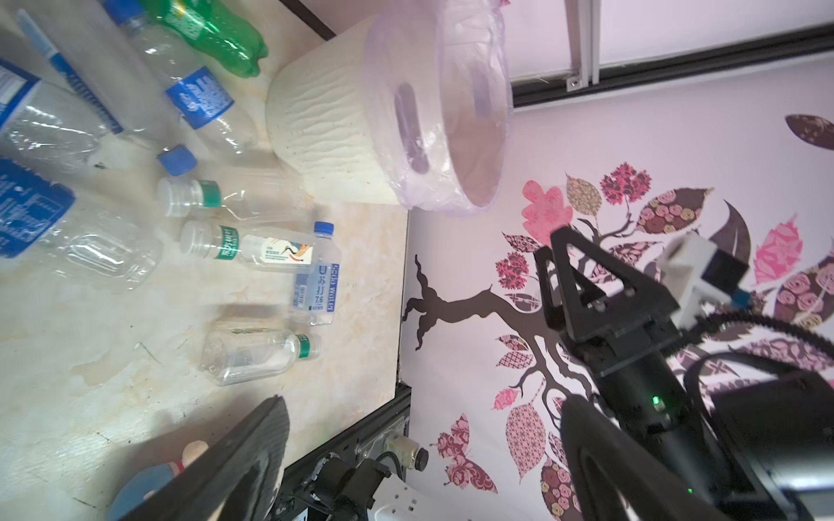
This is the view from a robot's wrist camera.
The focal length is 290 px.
Query: Measuring distance in pixels from the image's bottom edge, which of the white cap near x=198, y=232 or the green plastic bottle near x=215, y=31 is farther?
Result: The green plastic bottle.
Query: If the image centre were the origin and the x-axis pointed right, would the green plastic bottle near x=215, y=31's x value be negative or positive?
Result: Negative.
Query: If the image gets a direction arrow showing which way the gripper must move to reach the green plastic bottle near x=215, y=31, does it point left or right?
Result: Left.
Query: To slide the white cap near x=198, y=232 away from the centre of the photo, which side of it should I push, right or left?
Result: Right.
Query: If you faced the camera, which of your ears, right or left, would be nearer to the white cap near x=198, y=232?
Result: Right.
